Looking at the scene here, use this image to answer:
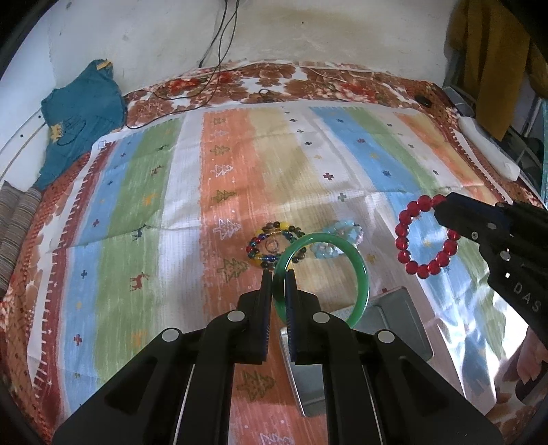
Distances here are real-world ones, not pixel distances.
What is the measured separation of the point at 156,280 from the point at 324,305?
22.1cm

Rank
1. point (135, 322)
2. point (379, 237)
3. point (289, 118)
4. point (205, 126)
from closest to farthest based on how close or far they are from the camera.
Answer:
1. point (135, 322)
2. point (379, 237)
3. point (205, 126)
4. point (289, 118)

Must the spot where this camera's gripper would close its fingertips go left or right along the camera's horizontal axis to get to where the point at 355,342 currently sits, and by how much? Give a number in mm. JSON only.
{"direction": "right", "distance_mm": 28}

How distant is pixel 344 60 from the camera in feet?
2.330

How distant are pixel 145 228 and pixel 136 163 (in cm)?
21.8

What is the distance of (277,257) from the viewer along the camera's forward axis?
274 mm

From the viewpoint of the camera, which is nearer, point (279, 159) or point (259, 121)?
point (279, 159)

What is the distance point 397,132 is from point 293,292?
0.642 metres

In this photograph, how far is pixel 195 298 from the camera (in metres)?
0.234

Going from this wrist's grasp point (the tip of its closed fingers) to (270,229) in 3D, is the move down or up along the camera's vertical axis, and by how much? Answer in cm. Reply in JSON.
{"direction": "up", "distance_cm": 3.0}

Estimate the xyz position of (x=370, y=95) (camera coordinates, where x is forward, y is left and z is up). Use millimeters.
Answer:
(657, -368, 516)

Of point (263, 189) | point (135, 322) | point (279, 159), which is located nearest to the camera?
point (135, 322)

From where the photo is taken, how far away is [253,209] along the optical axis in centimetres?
32.3

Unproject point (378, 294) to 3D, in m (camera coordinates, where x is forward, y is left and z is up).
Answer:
(0.246, -0.133, -0.091)

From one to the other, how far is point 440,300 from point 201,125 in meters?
0.620

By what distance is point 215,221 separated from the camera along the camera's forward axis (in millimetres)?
308

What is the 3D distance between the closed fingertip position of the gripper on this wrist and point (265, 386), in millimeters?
146

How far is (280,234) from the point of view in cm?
30.0

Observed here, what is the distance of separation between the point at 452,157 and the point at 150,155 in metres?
0.880

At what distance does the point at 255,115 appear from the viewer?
50.8 centimetres

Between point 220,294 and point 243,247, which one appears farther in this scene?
point 243,247

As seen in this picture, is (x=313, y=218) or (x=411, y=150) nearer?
(x=313, y=218)

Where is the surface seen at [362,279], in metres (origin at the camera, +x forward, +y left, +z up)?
(0.119, -0.052, -0.033)

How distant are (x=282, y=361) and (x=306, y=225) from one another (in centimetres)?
18.9

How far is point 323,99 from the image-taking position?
2.028 feet

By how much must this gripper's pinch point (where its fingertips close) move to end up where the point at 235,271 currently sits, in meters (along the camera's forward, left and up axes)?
(0.133, 0.054, -0.024)

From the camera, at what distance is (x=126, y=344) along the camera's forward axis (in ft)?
0.602
